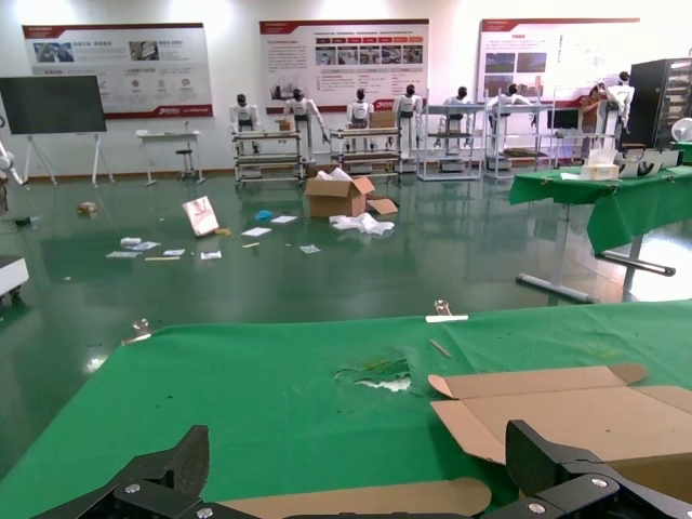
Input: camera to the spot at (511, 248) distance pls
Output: approximately 3.49 m
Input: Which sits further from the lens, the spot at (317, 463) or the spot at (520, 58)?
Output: the spot at (520, 58)
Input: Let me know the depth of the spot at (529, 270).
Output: approximately 3.00 m
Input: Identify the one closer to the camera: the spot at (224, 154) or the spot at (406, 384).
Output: the spot at (406, 384)
